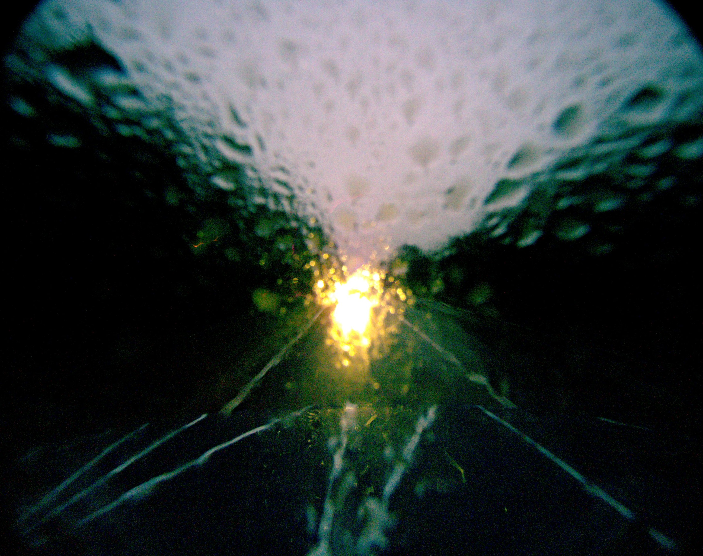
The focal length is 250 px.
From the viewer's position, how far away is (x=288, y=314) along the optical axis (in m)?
13.2

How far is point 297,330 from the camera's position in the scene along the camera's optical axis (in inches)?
328

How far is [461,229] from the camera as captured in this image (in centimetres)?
4201

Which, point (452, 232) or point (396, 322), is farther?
point (452, 232)

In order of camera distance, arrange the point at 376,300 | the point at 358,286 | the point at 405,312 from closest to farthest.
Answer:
the point at 405,312, the point at 376,300, the point at 358,286

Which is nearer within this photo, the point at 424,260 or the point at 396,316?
the point at 396,316

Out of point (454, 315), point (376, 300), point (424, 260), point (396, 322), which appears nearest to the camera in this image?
point (396, 322)

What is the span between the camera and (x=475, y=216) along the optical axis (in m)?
36.3

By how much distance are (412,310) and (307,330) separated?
20.1 ft

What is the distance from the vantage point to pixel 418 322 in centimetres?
900

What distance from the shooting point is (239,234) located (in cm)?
1967

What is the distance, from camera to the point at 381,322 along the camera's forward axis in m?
9.14

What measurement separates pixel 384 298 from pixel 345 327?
1208cm

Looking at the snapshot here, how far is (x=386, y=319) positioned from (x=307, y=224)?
33307 millimetres

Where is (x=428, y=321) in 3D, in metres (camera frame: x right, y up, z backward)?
(2.83, -1.53, -9.25)

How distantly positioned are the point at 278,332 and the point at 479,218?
3440 cm

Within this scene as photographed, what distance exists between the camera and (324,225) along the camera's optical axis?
185 feet

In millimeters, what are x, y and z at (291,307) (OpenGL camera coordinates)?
(-4103, -1784, -16620)

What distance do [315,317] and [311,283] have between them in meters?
36.9

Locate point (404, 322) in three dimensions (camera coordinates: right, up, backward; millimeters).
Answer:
(1905, -1534, -9061)

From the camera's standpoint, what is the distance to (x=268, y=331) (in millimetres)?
8885

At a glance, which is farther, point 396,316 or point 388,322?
point 396,316

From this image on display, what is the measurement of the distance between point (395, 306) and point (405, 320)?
15.3 feet
